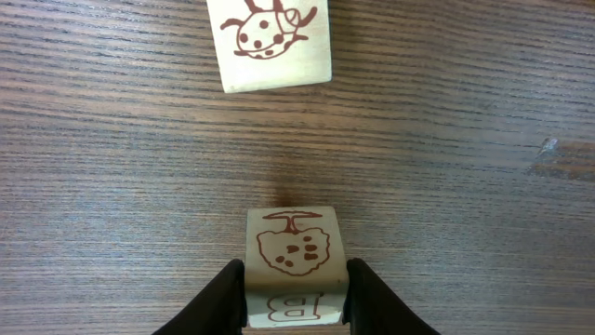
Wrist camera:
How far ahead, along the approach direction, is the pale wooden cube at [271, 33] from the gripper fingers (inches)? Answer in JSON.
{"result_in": 0.6}
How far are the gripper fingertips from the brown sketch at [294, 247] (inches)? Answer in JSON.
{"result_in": 0.4}
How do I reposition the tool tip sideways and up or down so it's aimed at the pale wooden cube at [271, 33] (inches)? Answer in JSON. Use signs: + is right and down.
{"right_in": -0.2, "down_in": -2.7}
